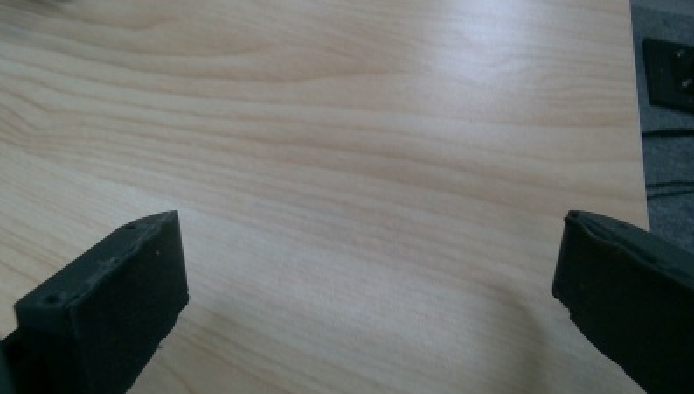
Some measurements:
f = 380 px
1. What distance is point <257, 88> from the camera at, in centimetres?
Depth: 15.0 centimetres.
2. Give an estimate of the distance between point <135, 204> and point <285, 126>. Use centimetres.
Best guess: 5.7 centimetres.
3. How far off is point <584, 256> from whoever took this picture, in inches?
That's 3.1 inches.
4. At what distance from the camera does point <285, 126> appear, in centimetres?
Close to 13.9 centimetres.
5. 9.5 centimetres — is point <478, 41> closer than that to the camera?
No
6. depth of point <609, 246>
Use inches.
The camera is 2.9 inches from point <609, 246>.
